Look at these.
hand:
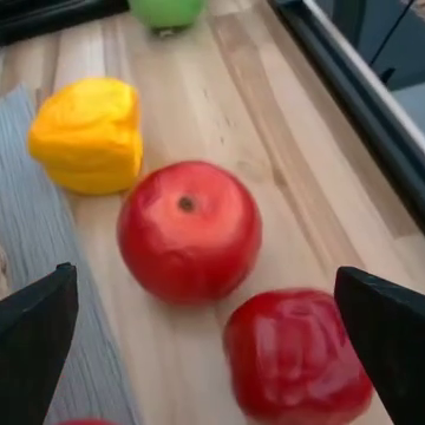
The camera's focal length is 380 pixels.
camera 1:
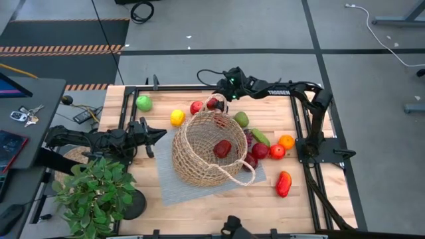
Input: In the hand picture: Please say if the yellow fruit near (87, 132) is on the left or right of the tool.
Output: left
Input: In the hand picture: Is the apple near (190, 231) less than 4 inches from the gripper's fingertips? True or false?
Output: true
